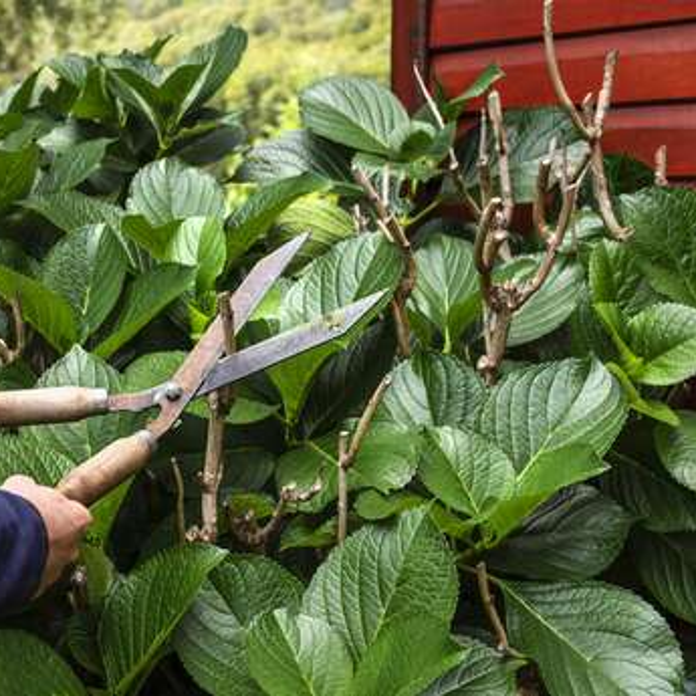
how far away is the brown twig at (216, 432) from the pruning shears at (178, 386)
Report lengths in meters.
0.059 m
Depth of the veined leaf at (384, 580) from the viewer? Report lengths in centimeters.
158.7 cm
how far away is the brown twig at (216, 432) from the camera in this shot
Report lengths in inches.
66.0 in
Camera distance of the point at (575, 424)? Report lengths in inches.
66.9 in
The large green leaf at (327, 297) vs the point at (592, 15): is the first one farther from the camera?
No
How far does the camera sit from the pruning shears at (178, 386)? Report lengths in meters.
1.650 m
